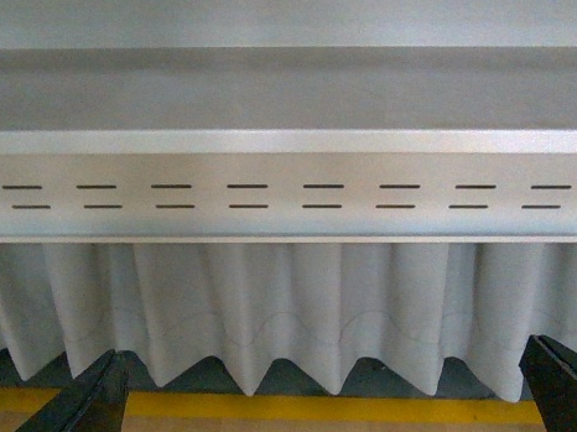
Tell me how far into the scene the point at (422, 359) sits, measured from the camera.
around 721 millimetres
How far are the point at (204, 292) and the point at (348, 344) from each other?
around 241 millimetres
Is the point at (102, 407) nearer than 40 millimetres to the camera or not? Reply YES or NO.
NO
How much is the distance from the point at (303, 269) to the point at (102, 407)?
around 655 millimetres
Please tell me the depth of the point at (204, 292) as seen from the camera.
around 785 millimetres
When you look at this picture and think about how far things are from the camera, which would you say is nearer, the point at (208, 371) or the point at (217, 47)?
the point at (217, 47)
